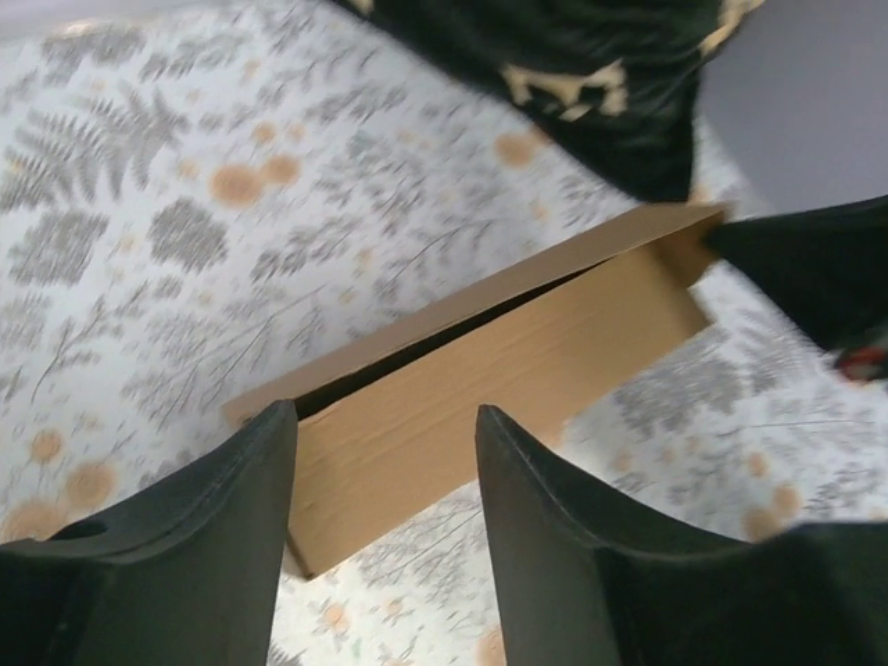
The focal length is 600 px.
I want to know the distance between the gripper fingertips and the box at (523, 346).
around 6.3 inches

